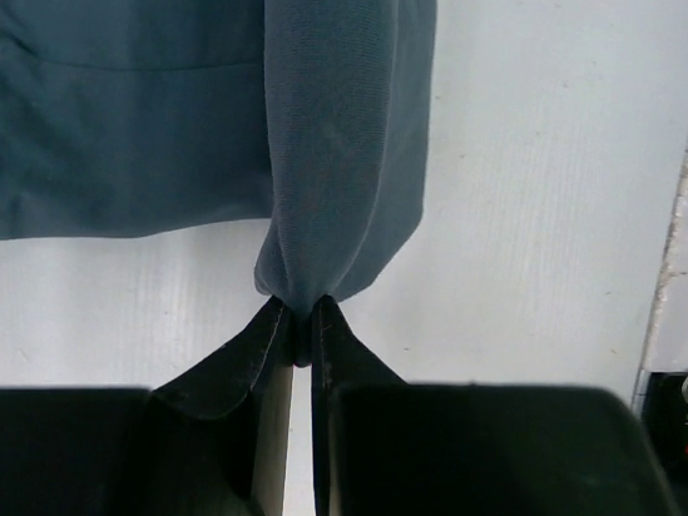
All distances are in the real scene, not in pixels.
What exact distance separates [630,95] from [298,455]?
0.33m

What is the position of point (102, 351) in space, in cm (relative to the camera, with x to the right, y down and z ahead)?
(-14.3, 5.5, 28.4)

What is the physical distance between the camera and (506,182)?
0.33 m

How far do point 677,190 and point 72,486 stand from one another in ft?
1.39

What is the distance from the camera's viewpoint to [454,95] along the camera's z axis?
0.30 metres

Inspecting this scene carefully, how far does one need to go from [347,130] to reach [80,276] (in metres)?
0.20

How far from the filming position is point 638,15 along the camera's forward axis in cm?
32.5

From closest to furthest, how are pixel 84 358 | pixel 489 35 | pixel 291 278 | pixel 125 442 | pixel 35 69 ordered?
pixel 125 442 → pixel 291 278 → pixel 35 69 → pixel 84 358 → pixel 489 35

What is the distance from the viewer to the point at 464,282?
333 millimetres

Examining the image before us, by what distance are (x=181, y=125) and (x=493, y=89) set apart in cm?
19.3

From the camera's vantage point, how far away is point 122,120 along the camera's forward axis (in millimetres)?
248

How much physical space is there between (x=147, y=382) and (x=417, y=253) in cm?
18.7

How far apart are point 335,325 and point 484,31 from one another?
0.26 metres

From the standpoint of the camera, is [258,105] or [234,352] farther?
[258,105]

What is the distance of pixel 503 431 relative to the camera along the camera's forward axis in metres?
0.03

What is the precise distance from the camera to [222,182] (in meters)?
0.27

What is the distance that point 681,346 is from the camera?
391mm

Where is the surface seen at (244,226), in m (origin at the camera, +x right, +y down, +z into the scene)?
(-0.059, -0.019, 0.290)

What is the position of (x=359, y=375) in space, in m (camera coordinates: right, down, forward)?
(0.003, 0.021, 0.087)

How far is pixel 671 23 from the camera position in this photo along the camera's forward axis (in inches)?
13.06

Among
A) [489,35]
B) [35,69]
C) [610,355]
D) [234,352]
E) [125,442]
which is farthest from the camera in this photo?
[610,355]

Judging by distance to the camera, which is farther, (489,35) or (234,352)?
(489,35)
